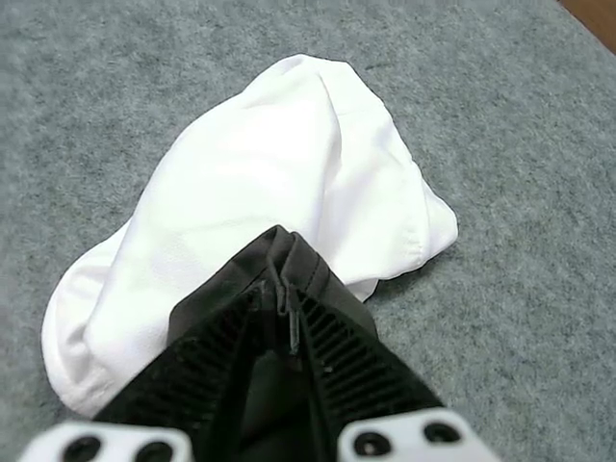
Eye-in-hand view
The camera depth at point (62, 138) is 25 centimetres.
From the lens, point (475, 180) is about 27 centimetres away.
From the viewpoint of this photo, point (519, 28) is 34 centimetres away.
In this photo, of point (552, 202) and point (18, 345), the one closer to the camera is point (18, 345).
Straight-line distance, point (62, 138) to point (18, 345): 11 centimetres.
Measured point to point, point (32, 111) and point (552, 202) are 31 centimetres apart.
